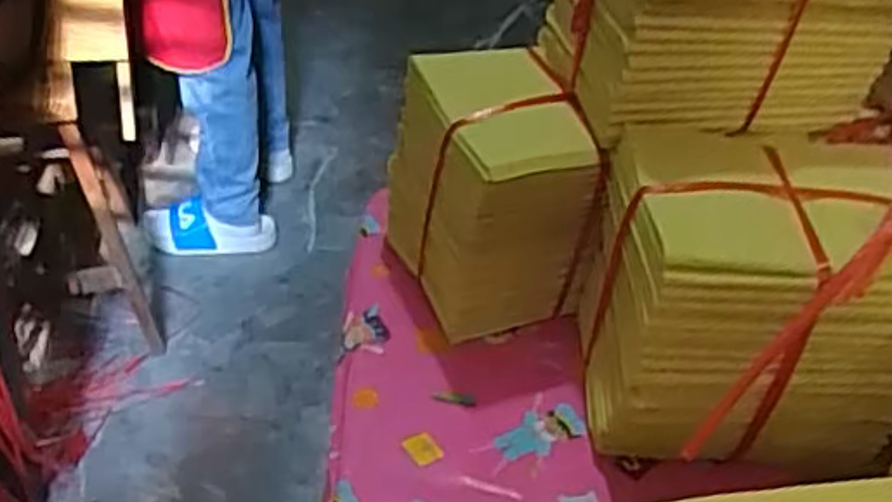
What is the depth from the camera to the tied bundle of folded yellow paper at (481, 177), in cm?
64.8
